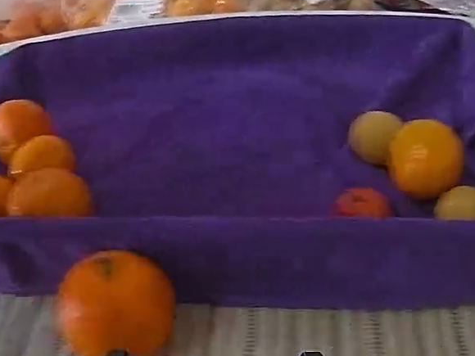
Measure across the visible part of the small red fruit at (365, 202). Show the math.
Physical size ≈ 2.2 cm
Endpoints: (336, 200), (390, 204)
Size in pixels = √((390 - 336)² + (204 - 200)²) = 54 px
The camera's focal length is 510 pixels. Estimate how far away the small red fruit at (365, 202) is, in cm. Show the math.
Distance = focal length × physical size / size in pixels = 510 × 2.2 / 54 = 20.8 cm
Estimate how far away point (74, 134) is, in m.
0.305
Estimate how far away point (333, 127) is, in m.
0.256
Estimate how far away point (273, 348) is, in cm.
18.2
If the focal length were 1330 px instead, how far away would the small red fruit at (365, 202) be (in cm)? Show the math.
Distance = focal length × physical size / size in pixels = 1330 × 2.2 / 54 = 54.2 cm
